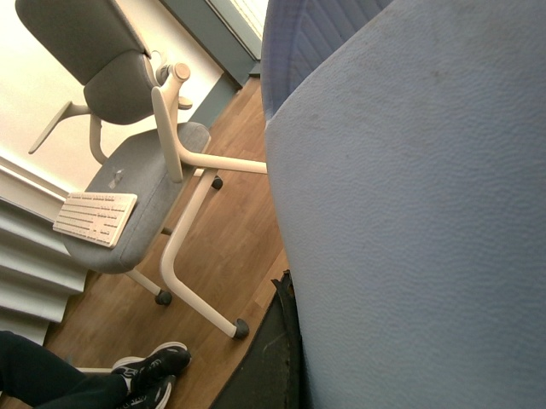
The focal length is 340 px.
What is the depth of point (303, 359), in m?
0.071
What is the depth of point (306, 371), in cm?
6.9
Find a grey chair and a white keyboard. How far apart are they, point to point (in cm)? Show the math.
Grey chair: pixel (137, 170), depth ≈ 84.6 cm
White keyboard: pixel (95, 217), depth ≈ 81.9 cm
Difference across the image ≈ 14.9 cm
Depth difference = 84.6 - 81.9 = 2.7 cm
Total distance = √(difference across the image² + depth difference²) = √(14.9² + 2.7²) = 15.1 cm
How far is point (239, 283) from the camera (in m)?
1.089
